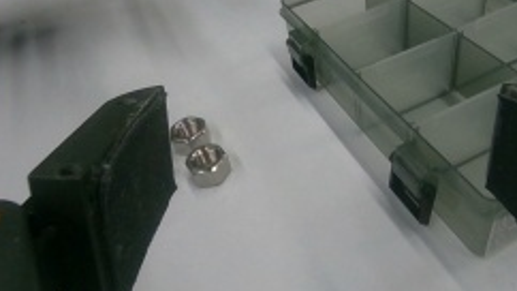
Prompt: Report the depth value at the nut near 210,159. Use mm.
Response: 252 millimeters.

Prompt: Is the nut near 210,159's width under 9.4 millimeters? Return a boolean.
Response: False

